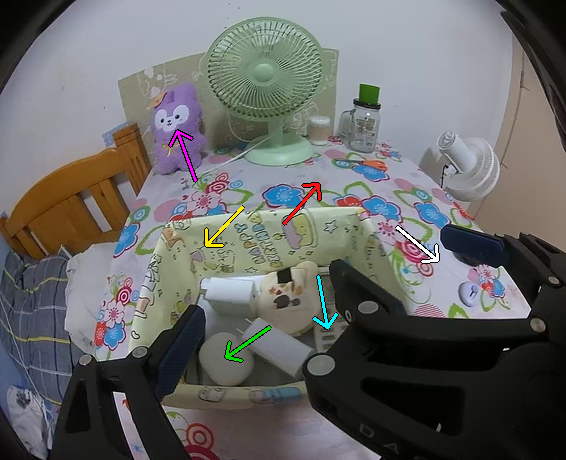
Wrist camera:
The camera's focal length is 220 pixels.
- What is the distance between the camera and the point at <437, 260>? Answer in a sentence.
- The estimated depth of the point at <437, 260> from the camera is 10.8 in.
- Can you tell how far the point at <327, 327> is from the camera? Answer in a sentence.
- Seen from the camera, the point at <327, 327> lies at a depth of 7.5 in.
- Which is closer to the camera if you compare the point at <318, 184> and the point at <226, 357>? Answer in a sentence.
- Of the two, the point at <318, 184> and the point at <226, 357>, the one nearest the camera is the point at <226, 357>.
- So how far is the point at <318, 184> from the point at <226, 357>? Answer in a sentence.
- Going straight from the point at <318, 184> to the point at <226, 357> covers 13.4 in.
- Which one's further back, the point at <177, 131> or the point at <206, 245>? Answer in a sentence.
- Of the two, the point at <177, 131> and the point at <206, 245>, the farther is the point at <177, 131>.
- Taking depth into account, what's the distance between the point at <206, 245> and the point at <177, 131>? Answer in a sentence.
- The point at <206, 245> and the point at <177, 131> sit about 14.3 in from each other.
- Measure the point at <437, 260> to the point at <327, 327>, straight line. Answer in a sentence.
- The Euclidean distance from the point at <437, 260> to the point at <327, 327> measures 8.6 in.
